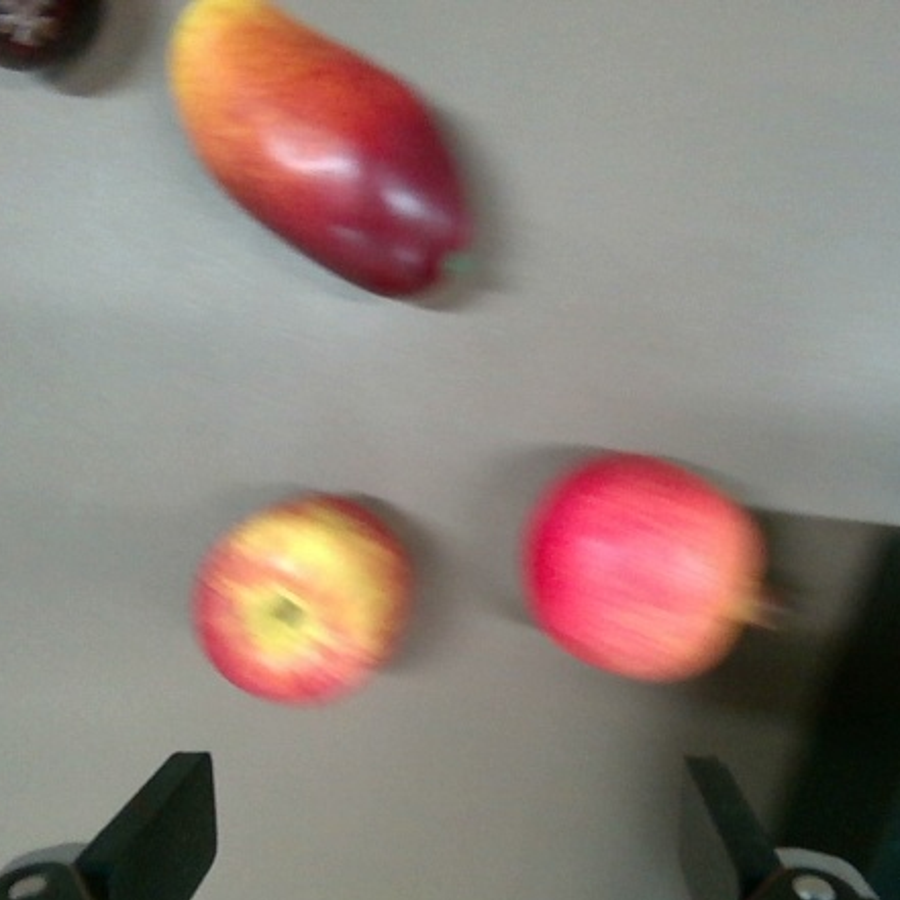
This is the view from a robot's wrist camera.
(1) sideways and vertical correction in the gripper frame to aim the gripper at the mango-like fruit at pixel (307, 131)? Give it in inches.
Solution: It's 1.9 inches to the left and 6.6 inches up.
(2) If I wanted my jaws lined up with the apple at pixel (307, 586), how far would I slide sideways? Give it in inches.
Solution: Probably 2.1 inches to the left.
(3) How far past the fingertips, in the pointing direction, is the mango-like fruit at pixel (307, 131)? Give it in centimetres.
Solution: It's 9.5 centimetres.
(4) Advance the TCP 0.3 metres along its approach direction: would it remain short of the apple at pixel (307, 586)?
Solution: Nope
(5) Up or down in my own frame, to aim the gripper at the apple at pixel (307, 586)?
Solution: In the tool frame, the vertical direction toward the apple at pixel (307, 586) is up.
